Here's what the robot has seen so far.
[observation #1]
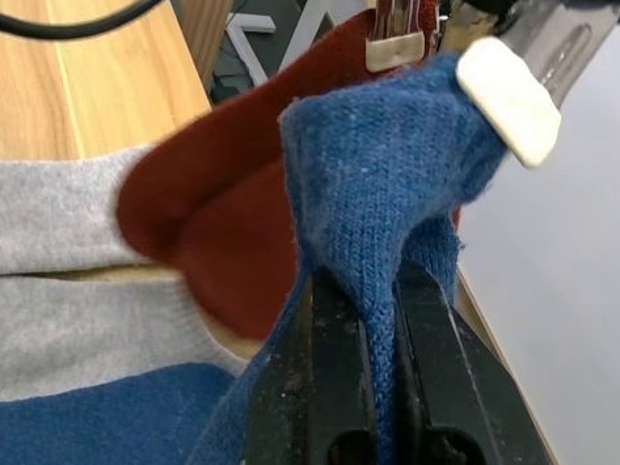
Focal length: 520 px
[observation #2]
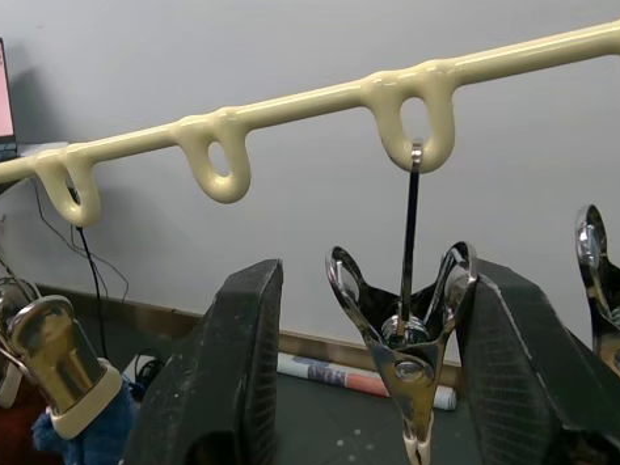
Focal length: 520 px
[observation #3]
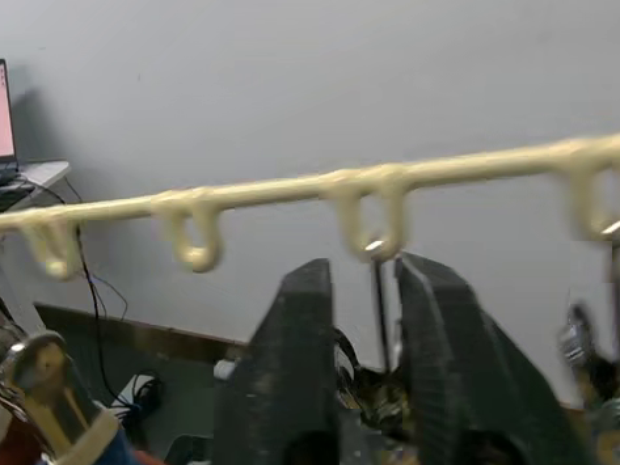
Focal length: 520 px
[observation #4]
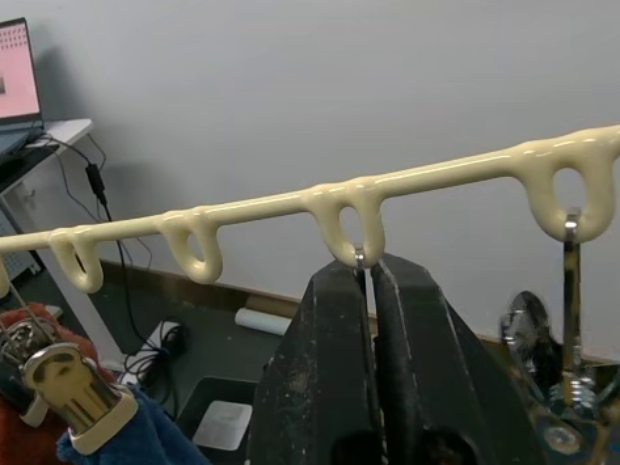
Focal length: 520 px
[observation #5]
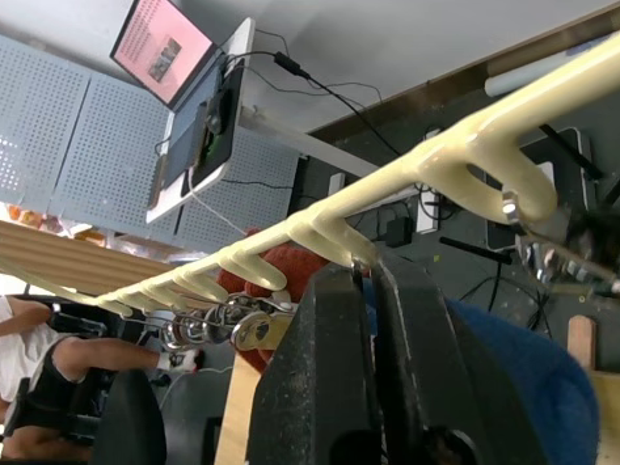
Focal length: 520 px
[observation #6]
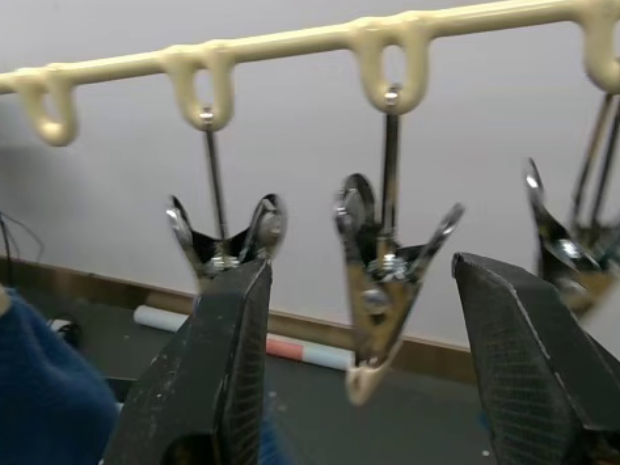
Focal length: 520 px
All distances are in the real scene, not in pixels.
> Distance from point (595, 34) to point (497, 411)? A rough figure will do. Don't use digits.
eleven centimetres
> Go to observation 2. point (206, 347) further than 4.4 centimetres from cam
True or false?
true
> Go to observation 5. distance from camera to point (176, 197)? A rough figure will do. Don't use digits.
one hundred twenty-one centimetres
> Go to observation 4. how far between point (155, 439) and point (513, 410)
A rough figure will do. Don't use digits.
fifteen centimetres
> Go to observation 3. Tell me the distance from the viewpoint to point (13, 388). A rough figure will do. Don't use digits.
sixteen centimetres
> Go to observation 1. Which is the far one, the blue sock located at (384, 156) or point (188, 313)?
point (188, 313)
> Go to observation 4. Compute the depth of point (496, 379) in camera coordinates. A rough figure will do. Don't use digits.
six centimetres
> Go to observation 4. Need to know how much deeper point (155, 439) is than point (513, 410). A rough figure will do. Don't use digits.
twelve centimetres
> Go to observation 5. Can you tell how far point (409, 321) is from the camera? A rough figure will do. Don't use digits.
seven centimetres
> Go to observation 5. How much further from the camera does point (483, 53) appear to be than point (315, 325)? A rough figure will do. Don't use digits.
one hundred seven centimetres
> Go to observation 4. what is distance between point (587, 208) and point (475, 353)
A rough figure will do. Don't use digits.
four centimetres
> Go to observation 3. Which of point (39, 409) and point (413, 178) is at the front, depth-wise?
point (413, 178)
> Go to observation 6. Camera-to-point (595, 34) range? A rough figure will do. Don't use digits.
fourteen centimetres
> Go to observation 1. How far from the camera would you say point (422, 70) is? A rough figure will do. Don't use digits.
nine centimetres
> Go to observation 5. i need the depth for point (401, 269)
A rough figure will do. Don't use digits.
nine centimetres
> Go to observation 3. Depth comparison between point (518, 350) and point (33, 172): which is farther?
point (33, 172)
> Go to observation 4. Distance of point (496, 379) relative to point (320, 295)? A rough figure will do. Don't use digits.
three centimetres
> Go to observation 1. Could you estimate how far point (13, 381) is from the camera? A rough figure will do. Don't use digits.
twenty-four centimetres
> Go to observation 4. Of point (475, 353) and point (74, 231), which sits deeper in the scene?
point (74, 231)
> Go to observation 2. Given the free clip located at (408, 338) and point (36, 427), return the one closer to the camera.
the free clip located at (408, 338)
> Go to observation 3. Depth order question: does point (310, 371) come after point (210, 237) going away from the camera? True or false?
false
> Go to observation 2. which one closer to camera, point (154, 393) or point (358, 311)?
point (154, 393)
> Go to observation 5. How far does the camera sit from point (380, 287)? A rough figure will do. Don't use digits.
nine centimetres
